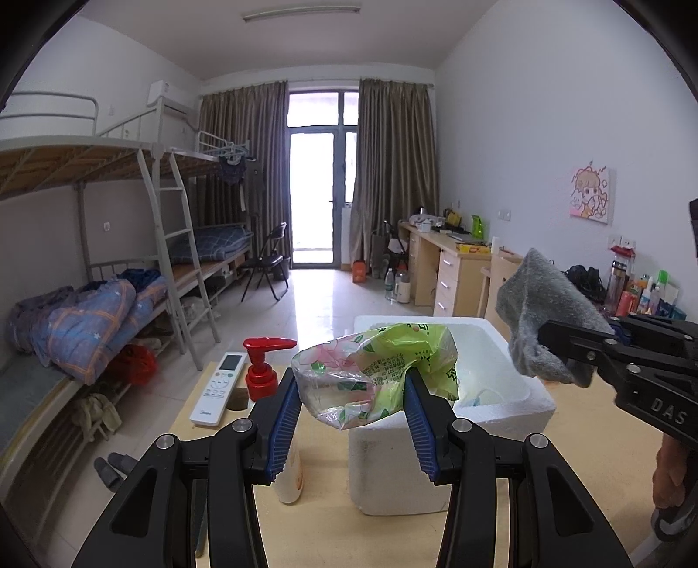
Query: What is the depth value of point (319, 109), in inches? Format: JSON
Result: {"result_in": 118.0}
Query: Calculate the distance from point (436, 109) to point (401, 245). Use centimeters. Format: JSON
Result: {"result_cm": 214.0}
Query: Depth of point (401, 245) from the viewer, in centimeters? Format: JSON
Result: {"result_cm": 293.7}
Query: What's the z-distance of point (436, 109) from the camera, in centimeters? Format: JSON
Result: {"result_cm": 286.4}
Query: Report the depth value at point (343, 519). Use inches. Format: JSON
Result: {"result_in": 8.8}
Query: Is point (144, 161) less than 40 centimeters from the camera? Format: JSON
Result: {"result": false}
